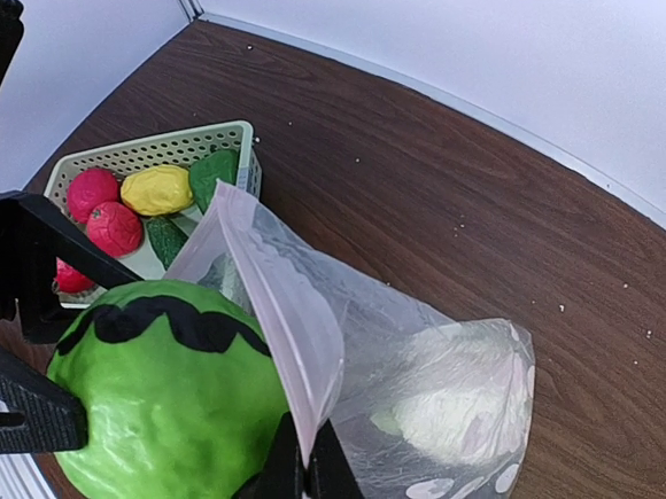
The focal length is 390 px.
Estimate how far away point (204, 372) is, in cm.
8.3
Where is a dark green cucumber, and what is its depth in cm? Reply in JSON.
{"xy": [167, 238], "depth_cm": 40.9}
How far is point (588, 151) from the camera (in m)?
0.377
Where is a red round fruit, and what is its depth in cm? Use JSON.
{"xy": [72, 281], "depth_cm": 40.5}
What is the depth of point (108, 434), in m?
0.070
